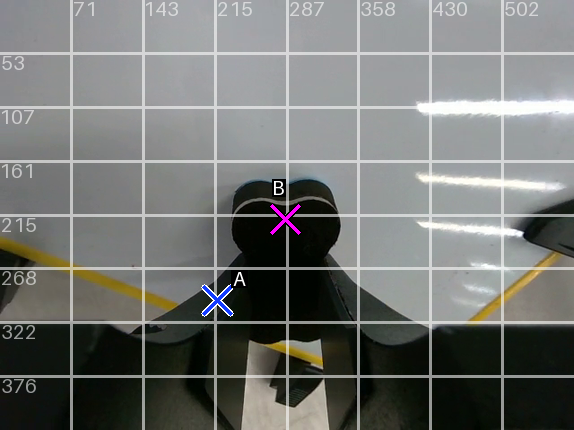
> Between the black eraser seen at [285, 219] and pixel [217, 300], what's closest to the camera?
pixel [217, 300]
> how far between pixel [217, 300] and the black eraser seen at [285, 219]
4.6 centimetres
